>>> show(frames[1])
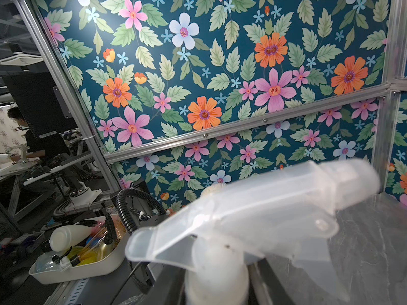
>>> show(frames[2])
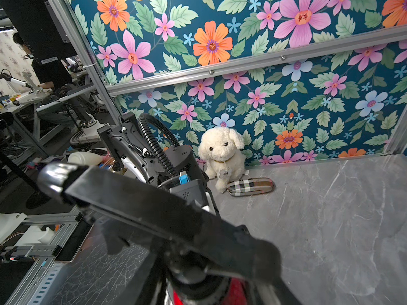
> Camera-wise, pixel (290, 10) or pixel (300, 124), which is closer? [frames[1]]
Pixel (290, 10) is nearer.
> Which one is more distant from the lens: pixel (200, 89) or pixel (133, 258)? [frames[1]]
Pixel (200, 89) is more distant.
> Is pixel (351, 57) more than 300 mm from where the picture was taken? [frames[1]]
Yes
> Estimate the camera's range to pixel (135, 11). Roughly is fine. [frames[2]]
It's roughly 461 mm from the lens.
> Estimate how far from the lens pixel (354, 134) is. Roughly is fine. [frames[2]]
Around 651 mm.
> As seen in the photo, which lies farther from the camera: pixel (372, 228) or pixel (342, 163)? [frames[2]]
It would be pixel (342, 163).
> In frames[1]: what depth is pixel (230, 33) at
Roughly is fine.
It's 497 mm away.
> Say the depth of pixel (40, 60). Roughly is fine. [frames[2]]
Pixel (40, 60) sits about 585 mm away.
